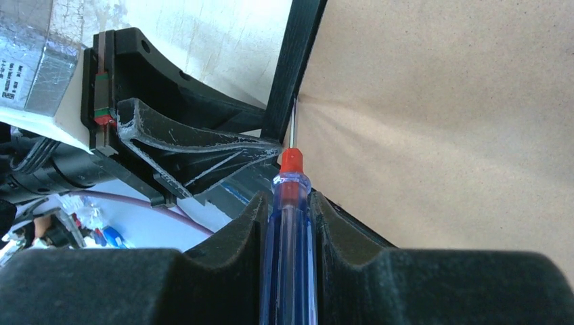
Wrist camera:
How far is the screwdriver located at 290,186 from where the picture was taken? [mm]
144
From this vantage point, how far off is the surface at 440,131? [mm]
167
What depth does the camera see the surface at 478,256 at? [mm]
34
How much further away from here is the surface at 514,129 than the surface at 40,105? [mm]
31
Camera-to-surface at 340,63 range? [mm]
181
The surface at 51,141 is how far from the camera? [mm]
164
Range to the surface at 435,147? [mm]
174
